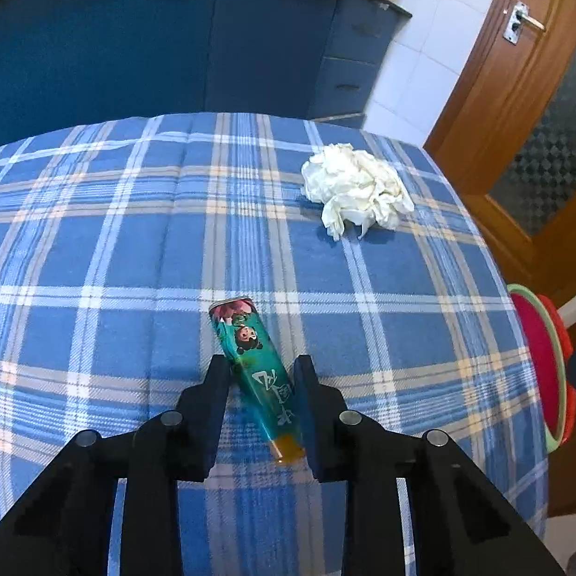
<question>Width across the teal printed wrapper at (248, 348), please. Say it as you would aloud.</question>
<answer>twenty-two millimetres</answer>
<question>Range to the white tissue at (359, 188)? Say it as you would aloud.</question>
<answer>one hundred fifty-six millimetres</answer>
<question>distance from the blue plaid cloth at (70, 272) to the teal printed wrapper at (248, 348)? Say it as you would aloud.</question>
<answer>one hundred eleven millimetres</answer>
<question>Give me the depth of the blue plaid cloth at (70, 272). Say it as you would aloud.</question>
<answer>one hundred thirty-nine millimetres</answer>
